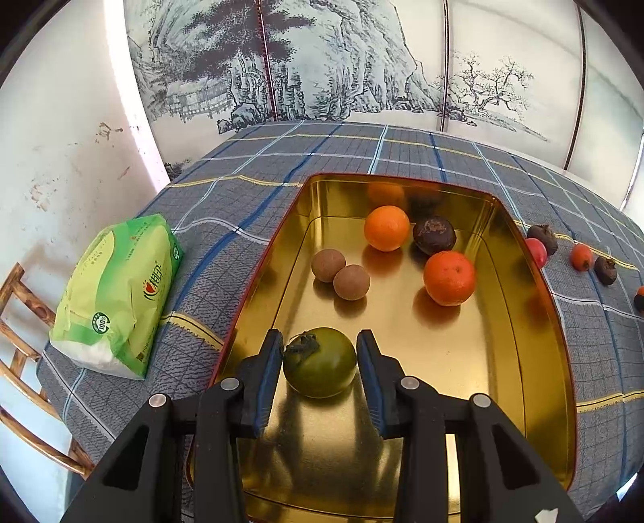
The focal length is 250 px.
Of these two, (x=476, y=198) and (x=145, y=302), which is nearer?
(x=145, y=302)

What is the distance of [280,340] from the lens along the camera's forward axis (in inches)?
4.34

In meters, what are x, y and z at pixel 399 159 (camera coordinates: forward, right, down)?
(0.342, 0.123, -0.176)

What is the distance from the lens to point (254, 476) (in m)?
0.098

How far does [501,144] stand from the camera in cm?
52.9

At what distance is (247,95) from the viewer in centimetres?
57.3

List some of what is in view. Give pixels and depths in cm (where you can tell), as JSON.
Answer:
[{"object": "gold tin", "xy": [535, 322]}, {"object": "green tomato", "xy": [319, 362], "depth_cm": 10.0}]

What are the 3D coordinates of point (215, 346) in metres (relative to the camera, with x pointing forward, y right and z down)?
(0.142, -0.066, 0.046)

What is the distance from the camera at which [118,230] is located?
0.163 metres

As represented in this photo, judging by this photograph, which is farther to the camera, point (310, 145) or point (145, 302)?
point (310, 145)

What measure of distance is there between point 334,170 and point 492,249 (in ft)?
0.744

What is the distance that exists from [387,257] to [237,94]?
70.6 cm

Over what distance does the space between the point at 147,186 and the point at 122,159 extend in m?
0.172

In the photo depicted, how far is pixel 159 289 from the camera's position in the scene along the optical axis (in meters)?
0.162

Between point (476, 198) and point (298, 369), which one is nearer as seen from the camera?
point (298, 369)

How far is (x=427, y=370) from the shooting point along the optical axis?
0.444 ft

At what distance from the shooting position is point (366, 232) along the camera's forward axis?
0.192 meters

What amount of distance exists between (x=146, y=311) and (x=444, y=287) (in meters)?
0.207
